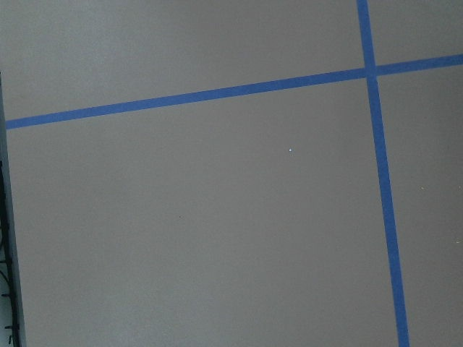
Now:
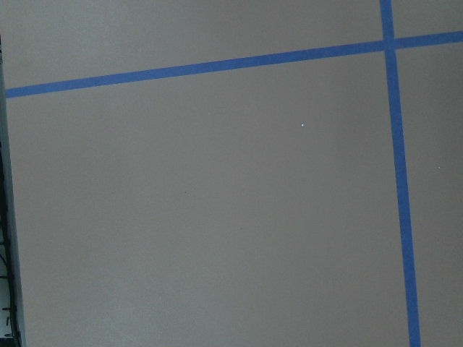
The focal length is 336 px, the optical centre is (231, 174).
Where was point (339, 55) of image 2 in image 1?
[323, 82]
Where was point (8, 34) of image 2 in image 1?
[7, 68]
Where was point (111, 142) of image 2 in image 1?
[108, 169]
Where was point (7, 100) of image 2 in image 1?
[7, 131]
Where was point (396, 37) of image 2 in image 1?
[376, 64]
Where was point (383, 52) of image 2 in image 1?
[364, 79]
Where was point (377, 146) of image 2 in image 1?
[362, 168]
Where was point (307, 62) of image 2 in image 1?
[293, 90]
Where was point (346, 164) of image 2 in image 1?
[333, 186]
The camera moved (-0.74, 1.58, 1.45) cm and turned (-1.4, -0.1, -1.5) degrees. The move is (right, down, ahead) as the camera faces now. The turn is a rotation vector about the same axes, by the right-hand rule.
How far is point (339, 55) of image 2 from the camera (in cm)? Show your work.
Match in image 1: (323, 82)
Lens distortion: small
With the camera's turn undone = (323, 82) rotated by (1.4, 0.1, 1.5) degrees = (327, 76)
Shift in y = 76 − 55 = 21 px
Pixels from centre = 76 − 174 = -98 px
Depth = (focal length × move down − pixels from centre × move ahead) ÷ shift = (336 × 1.58 − (-98) × 1.45) ÷ 21 = (530.88 − (-142.1)) ÷ 21 = 672.98 ÷ 21 = 32.0 cm
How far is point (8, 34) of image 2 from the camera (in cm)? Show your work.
Match in image 1: (7, 68)
Lens distortion: small
With the camera's turn undone = (7, 68) rotated by (1.4, 0.1, 1.5) degrees = (9, 53)
Shift in y = 53 − 34 = 19 px
Pixels from centre = 53 − 174 = -121 px
Depth = (focal length × move down − pixels from centre × move ahead) ÷ shift = (336 × 1.58 − (-121) × 1.45) ÷ 19 = (530.88 − (-175.45)) ÷ 19 = 706.33 ÷ 19 = 37.2 cm
